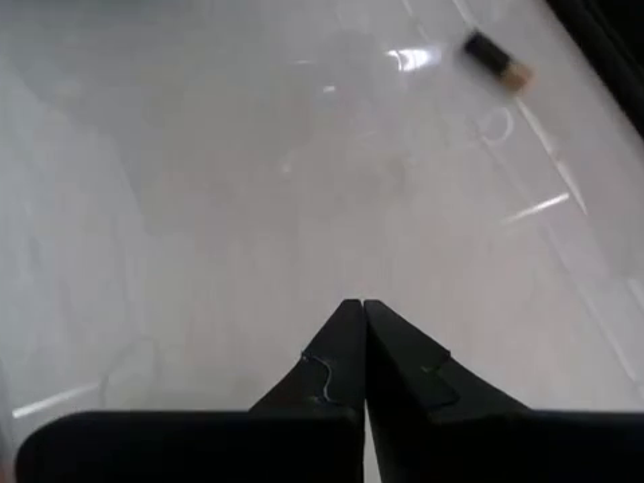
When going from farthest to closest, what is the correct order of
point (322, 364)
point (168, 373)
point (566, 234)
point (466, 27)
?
1. point (466, 27)
2. point (566, 234)
3. point (168, 373)
4. point (322, 364)

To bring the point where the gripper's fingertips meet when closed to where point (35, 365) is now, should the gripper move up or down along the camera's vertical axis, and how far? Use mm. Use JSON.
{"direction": "down", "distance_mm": 25}

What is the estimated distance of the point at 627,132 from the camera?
0.309 m

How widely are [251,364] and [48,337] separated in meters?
0.075

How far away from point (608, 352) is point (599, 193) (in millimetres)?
102

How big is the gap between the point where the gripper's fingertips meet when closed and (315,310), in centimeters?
8.3

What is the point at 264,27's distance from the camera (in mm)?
244

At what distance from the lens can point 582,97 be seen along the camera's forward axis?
12.18 inches

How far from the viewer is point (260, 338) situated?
179mm

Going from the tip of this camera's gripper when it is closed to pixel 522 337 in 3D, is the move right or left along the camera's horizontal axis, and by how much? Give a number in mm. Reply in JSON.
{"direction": "right", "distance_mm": 91}

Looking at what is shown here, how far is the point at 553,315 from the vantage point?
22.9 cm

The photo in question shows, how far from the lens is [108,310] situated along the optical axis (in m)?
0.165

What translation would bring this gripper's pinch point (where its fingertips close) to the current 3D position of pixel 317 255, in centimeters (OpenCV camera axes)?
(-1.1, -1.3, 9.2)

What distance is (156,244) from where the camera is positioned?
180mm

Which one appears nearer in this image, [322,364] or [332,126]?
[322,364]

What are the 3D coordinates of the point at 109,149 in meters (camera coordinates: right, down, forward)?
(-0.093, -0.040, 0.190)

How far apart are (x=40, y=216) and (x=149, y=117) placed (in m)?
0.065

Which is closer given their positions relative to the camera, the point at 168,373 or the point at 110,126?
the point at 168,373

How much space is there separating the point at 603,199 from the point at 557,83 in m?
0.090

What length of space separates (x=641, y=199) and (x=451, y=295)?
0.172 metres

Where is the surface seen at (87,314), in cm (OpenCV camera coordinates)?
(-8.8, 2.8, 16.2)

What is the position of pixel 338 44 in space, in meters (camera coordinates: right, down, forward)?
(0.010, -0.115, 0.256)

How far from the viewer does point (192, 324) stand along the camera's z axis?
0.567ft

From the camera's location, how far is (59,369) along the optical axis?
153mm

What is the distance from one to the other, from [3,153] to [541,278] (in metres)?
0.262

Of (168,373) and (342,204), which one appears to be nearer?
(168,373)

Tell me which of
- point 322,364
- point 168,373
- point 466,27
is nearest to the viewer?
point 322,364
